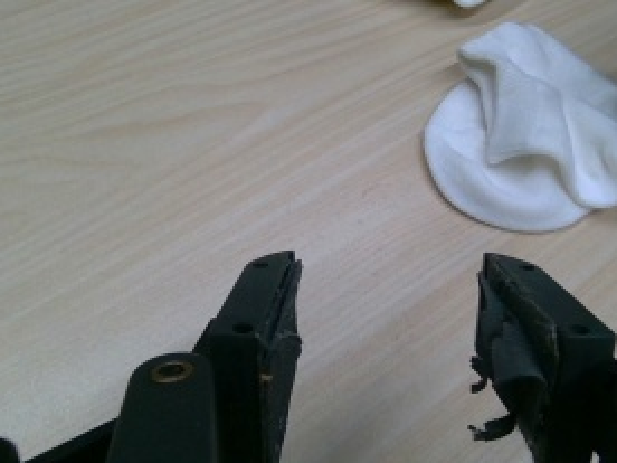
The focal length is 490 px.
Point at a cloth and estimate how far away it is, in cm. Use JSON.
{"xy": [544, 139], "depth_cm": 17.9}
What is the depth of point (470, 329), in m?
0.153
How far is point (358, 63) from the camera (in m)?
0.218
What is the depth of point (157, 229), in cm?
16.0
